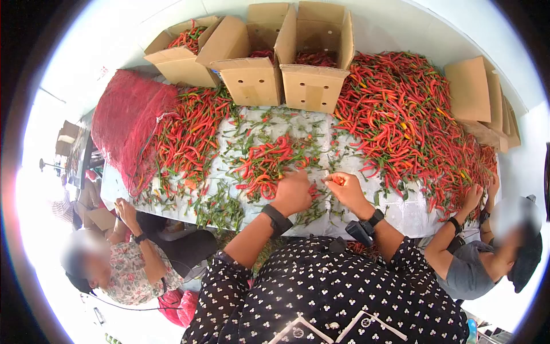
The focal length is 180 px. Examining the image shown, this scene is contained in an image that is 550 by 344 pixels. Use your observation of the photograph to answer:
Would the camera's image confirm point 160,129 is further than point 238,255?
Yes

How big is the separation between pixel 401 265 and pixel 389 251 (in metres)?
0.043

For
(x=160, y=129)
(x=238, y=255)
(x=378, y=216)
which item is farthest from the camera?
(x=160, y=129)

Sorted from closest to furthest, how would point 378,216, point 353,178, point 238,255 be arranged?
point 238,255 → point 378,216 → point 353,178

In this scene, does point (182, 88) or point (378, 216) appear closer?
point (378, 216)

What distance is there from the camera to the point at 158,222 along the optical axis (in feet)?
2.743

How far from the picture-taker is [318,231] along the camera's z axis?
48.4cm

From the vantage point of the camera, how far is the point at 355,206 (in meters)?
0.378

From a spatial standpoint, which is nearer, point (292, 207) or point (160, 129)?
point (292, 207)

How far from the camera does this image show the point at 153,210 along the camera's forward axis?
50.3 centimetres

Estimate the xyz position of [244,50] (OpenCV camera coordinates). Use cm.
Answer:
(-14.9, -42.6, 44.0)

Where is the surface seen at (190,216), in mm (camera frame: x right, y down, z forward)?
(-324, 111, 498)

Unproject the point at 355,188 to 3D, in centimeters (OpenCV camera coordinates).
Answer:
(14.9, 1.4, 38.3)

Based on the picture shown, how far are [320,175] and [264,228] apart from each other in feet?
0.760

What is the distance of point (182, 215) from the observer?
50.0 centimetres

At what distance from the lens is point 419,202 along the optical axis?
0.489 metres

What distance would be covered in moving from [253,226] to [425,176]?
0.583 meters

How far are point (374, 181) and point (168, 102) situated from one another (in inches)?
30.55

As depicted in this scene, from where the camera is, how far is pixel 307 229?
487 millimetres

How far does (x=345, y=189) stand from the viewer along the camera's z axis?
0.383 metres

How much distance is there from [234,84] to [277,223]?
38.7 cm

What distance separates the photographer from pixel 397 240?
1.026 feet

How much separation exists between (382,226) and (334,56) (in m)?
0.596
